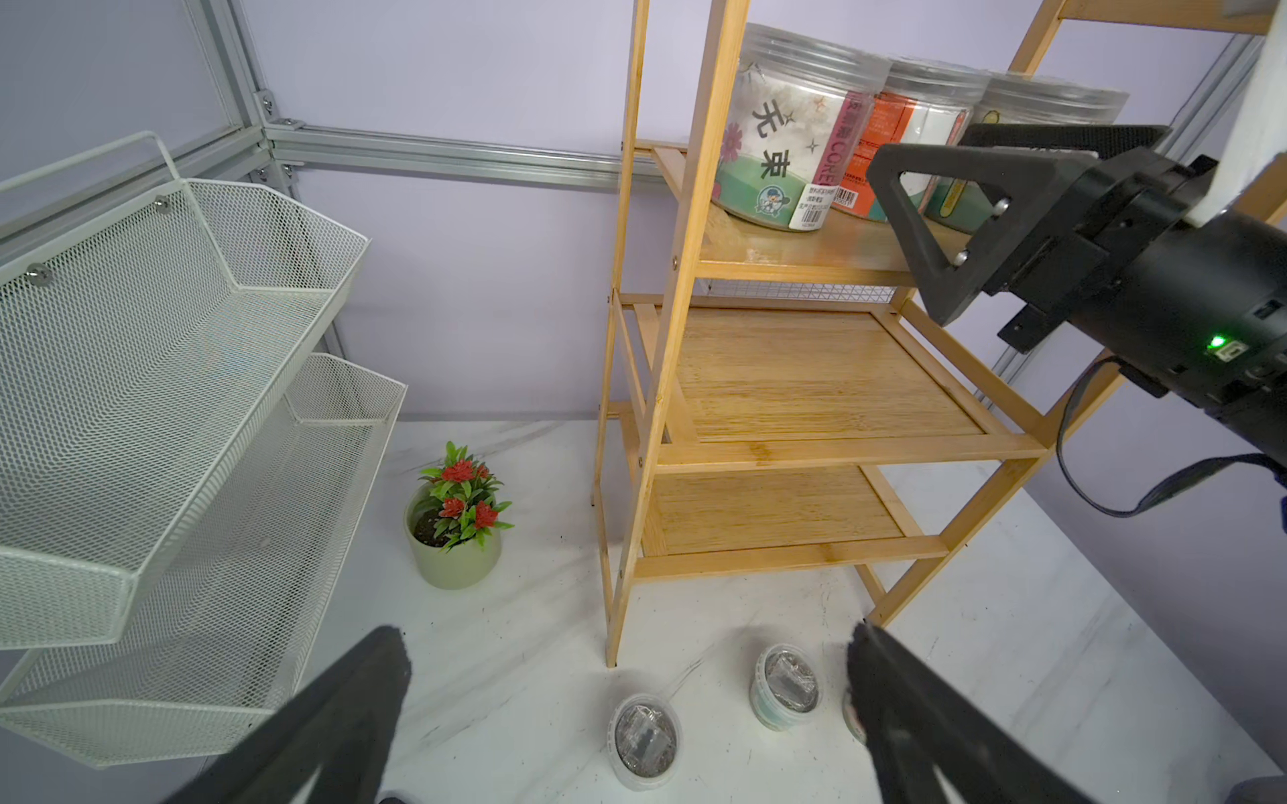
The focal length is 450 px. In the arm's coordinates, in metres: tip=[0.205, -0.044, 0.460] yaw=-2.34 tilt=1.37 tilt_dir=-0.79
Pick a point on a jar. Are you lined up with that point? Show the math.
Jar: at (806, 88)
Going straight down, the gripper lands: below the image
Gap right in the image ≈ 0.065 m
Gap up in the image ≈ 0.188 m
Image right, in the arm's axes = (cos(yaw), sin(yaw)) = (cos(-2.34), sin(-2.34)) = (-0.696, -0.718)
Image up, in the arm's axes = (-sin(yaw), cos(yaw)) = (0.718, -0.696)
Move = gap right × image right + gap up × image up = 0.065 × (-0.696, -0.718) + 0.188 × (0.718, -0.696) = (0.090, -0.178) m
Target = tip + move = (0.205, -0.044) + (0.090, -0.178) = (0.295, -0.222) m
Distance to move = √(0.090² + (-0.178)²) = 0.199 m
Lined up (within 0.02 m)? 0.199 ≥ 0.02, so no
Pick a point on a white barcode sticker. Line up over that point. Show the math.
White barcode sticker: at (815, 199)
Going straight down, the gripper lands: below the image
Gap right in the image ≈ 0.088 m
Gap up in the image ≈ 0.195 m
Image right, in the arm's axes = (cos(yaw), sin(yaw)) = (cos(-2.34), sin(-2.34)) = (-0.696, -0.718)
Image up, in the arm's axes = (-sin(yaw), cos(yaw)) = (0.718, -0.696)
Move = gap right × image right + gap up × image up = 0.088 × (-0.696, -0.718) + 0.195 × (0.718, -0.696) = (0.079, -0.199) m
Target = tip + move = (0.205, -0.044) + (0.079, -0.199) = (0.284, -0.243) m
Distance to move = √(0.079² + (-0.199)²) = 0.214 m
Lined up to begin with (within 0.02 m)? 0.214 ≥ 0.02, so no
